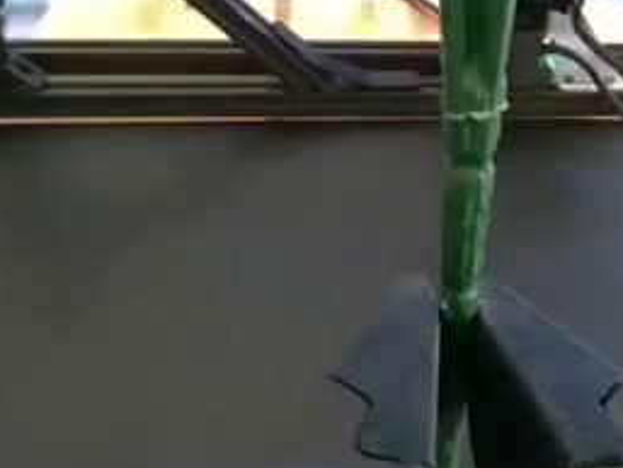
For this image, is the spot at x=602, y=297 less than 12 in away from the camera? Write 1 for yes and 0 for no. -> 0
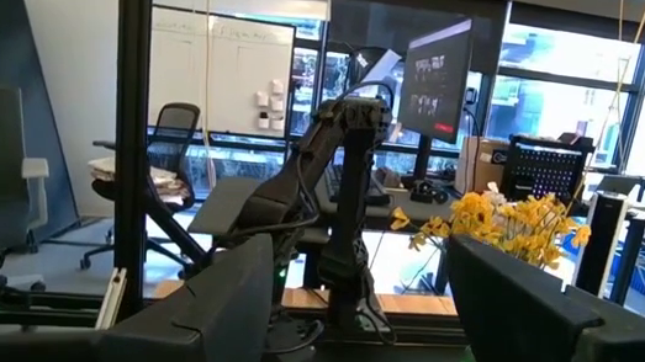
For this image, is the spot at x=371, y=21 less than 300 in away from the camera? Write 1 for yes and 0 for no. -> 1
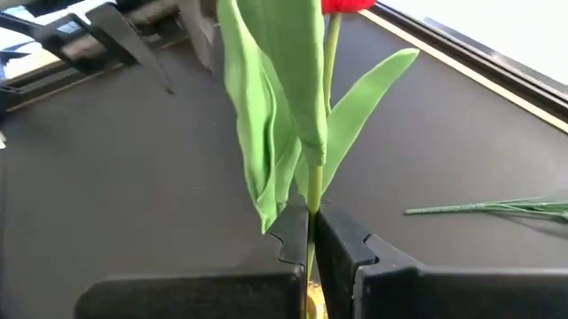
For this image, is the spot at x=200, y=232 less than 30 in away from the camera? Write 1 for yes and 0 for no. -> 1
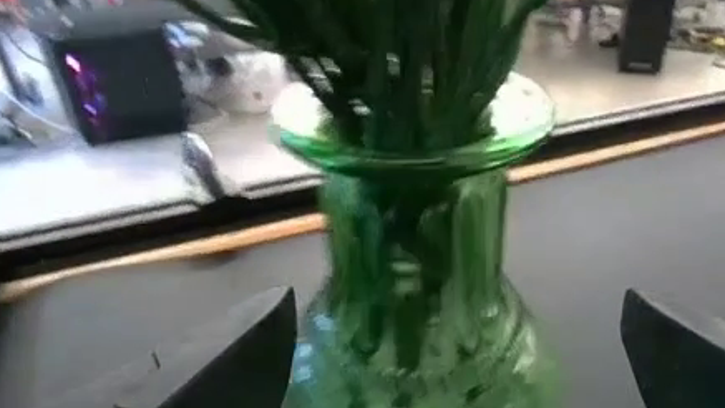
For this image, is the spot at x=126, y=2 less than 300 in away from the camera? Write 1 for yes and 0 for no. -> 1
